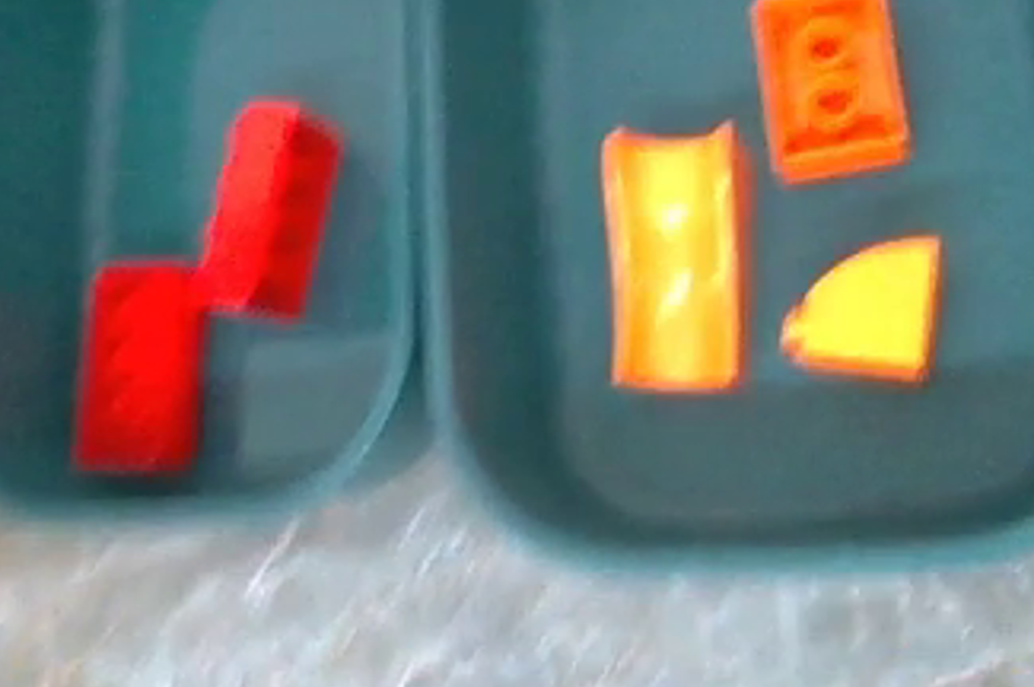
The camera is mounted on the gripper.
> Pushing the orange square brick at x=835, y=119 leftward: does that bring it nearer the image centre?
Yes.
> Imagine arms parked at each side of the frame. Which arm, left or right, would need to stretch more to reach the orange square brick at x=835, y=119?
Left.
